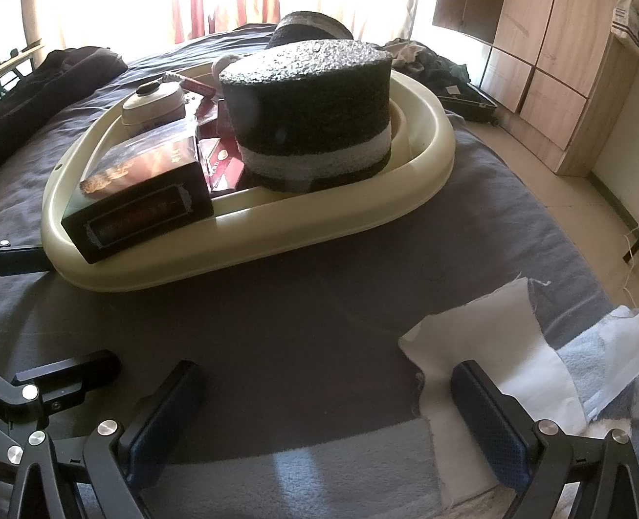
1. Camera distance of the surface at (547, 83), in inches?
38.9 inches.
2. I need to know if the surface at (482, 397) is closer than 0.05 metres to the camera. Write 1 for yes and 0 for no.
0
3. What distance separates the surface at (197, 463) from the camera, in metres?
0.080 metres.
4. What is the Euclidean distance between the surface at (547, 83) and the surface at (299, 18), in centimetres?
154.1 centimetres.
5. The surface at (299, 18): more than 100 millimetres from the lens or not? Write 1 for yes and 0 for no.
1
